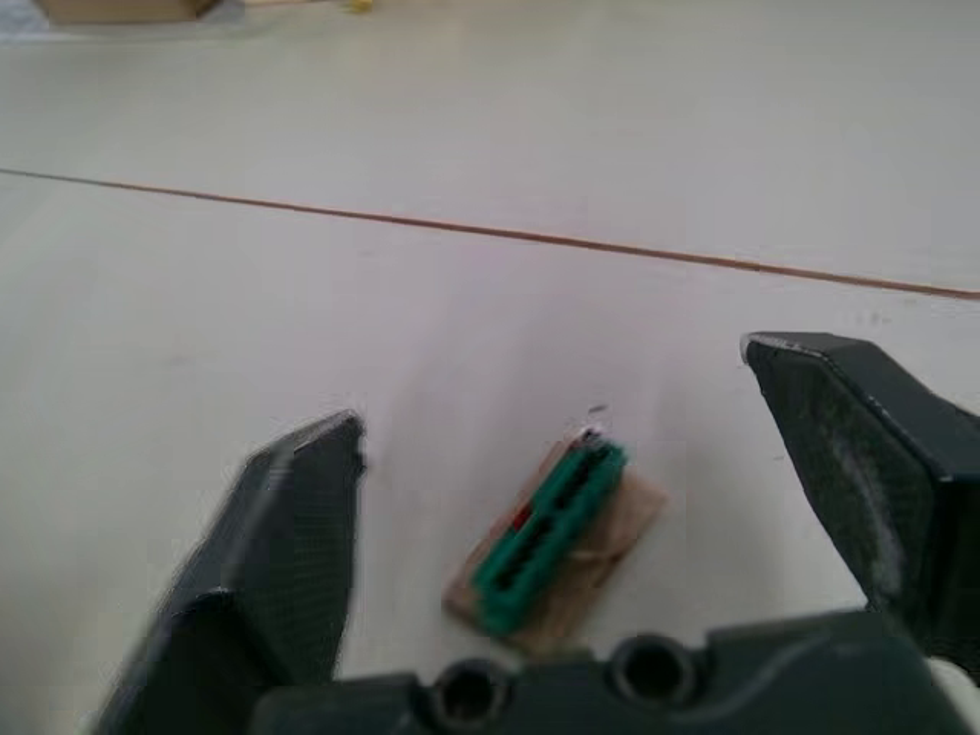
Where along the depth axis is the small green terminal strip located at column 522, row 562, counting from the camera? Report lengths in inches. 4.7 in
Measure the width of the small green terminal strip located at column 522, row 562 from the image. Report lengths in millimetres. 12 mm
